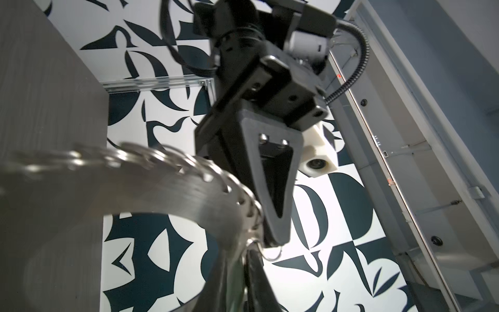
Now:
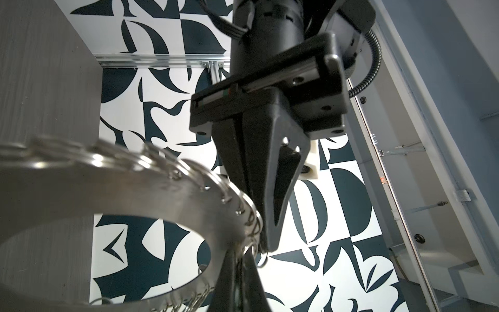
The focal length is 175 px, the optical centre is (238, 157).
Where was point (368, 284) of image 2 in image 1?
[374, 288]
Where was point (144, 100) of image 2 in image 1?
[147, 120]
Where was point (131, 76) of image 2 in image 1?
[134, 99]
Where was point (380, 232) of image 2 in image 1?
[383, 235]
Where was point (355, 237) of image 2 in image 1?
[358, 241]
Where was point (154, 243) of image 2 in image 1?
[159, 255]
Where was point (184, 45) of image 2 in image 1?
[182, 67]
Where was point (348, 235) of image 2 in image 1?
[351, 239]
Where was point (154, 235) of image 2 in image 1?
[159, 247]
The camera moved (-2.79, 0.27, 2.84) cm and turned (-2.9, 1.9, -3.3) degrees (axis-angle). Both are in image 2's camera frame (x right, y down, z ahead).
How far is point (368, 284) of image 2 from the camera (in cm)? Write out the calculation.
Match in image 1: (374, 288)
Lens distortion: small, but non-square pixels can throw off triangulation
Depth by eye ≈ 60.1 cm
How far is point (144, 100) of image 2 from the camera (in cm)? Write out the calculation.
Match in image 1: (147, 120)
Lens distortion: small
Corrected for the turn = (147, 120) rotated by (2.9, -1.9, 3.3) degrees = (141, 104)
Disparity in y = 104 - 100 = 4 px, too small to triangulate
Depth by eye ≈ 64.5 cm
